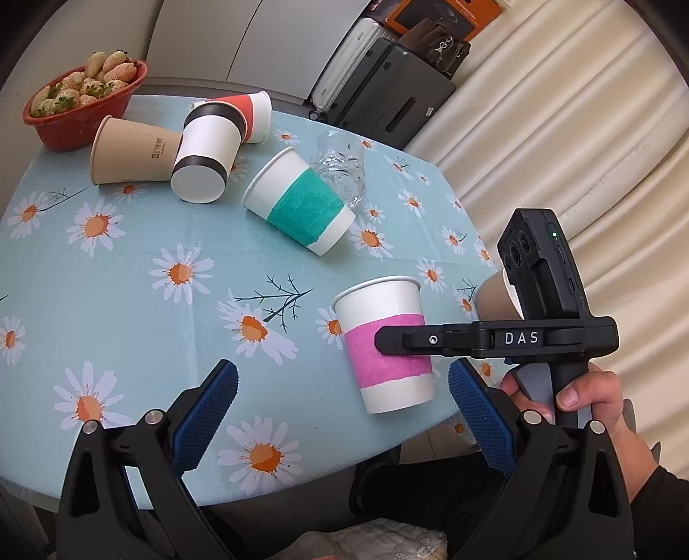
Which direction, right or left, gets the brown cup @ [144, 160] over to the teal-banded cup @ [288, 195]?
[a] left
[b] right
[b]
Does the teal-banded cup @ [288, 195] exceed the width that fits between gripper fingers opened to 0.1 m?
[a] Yes
[b] No
[b]
